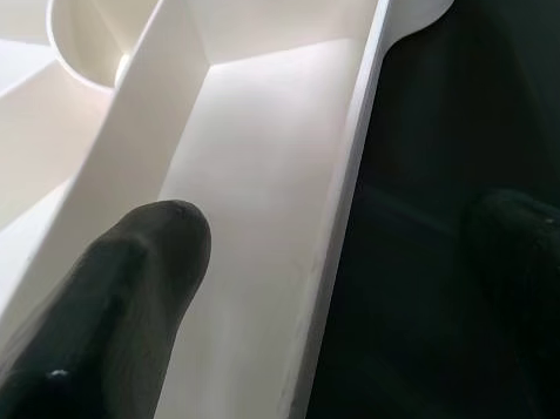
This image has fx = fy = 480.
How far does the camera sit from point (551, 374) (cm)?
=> 7.3 cm
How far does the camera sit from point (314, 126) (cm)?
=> 14.9 cm
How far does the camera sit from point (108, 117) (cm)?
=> 13.1 cm
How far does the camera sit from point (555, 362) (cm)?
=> 7.0 cm
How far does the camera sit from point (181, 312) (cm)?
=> 8.7 cm
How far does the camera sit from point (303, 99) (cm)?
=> 15.6 cm
